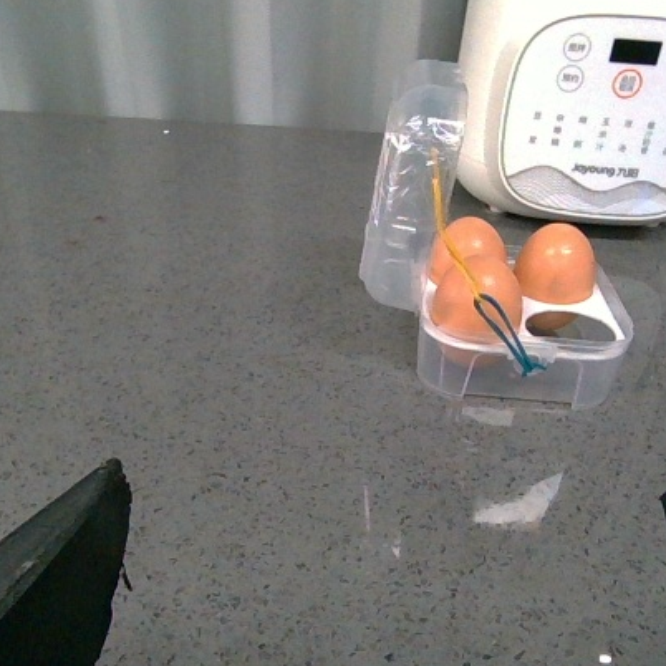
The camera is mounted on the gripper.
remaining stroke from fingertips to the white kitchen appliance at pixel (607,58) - 0.385 m.
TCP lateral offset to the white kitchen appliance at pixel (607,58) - 0.166 m to the right.
